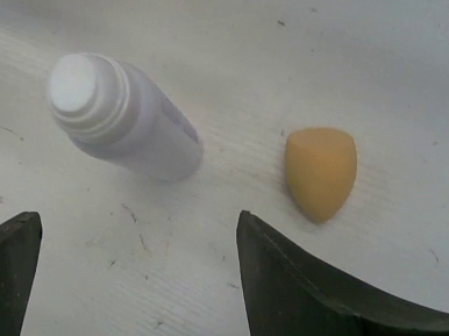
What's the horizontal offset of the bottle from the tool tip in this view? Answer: 11 mm to the left
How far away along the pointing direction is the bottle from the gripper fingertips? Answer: 42 mm
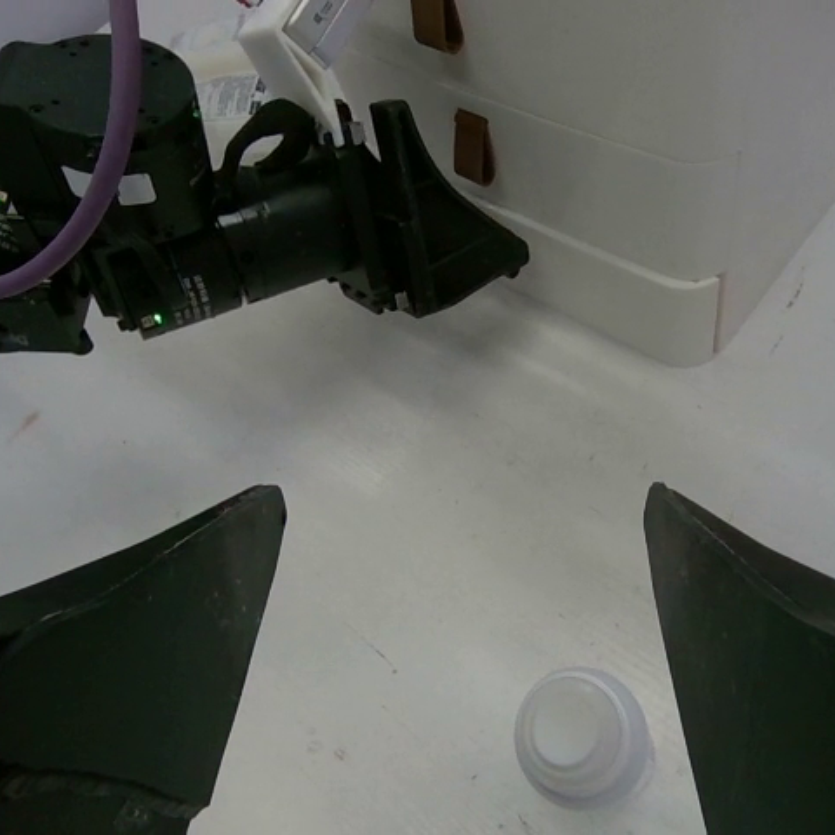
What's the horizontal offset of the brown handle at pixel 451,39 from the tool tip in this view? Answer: 13 mm to the left
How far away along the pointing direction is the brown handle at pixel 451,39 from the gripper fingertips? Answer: 236 mm
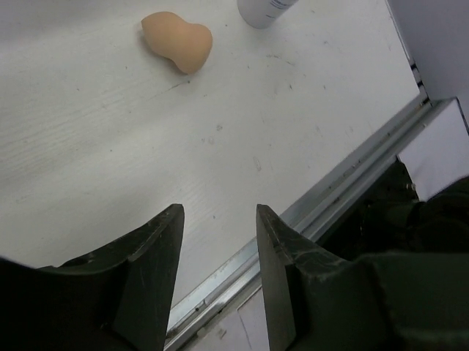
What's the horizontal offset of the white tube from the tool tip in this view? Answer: 33 mm to the right
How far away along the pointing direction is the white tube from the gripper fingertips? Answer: 210 mm
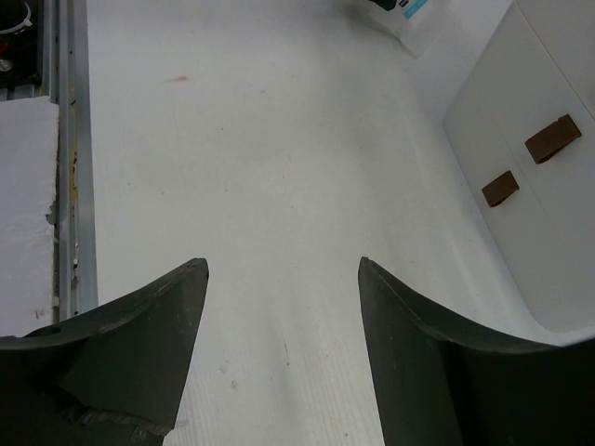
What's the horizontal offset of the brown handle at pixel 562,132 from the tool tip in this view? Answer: 201 mm to the right
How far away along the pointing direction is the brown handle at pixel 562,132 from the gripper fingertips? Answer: 143 mm
